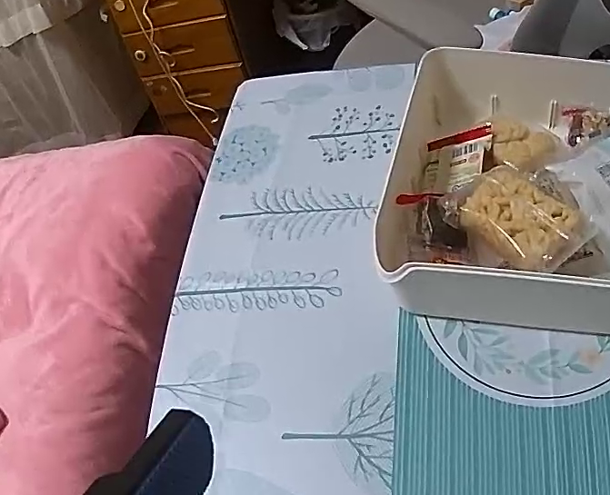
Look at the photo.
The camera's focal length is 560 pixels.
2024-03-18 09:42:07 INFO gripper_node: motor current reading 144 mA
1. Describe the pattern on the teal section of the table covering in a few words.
Thin, light-coloured stripes
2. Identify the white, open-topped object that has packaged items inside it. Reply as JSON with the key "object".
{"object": "storage bin"}
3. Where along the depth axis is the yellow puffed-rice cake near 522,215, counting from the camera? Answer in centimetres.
Depth: 38.6cm.
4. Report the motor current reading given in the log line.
The motor current reading is 144 mA.
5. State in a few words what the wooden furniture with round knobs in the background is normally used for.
Storing things in drawers
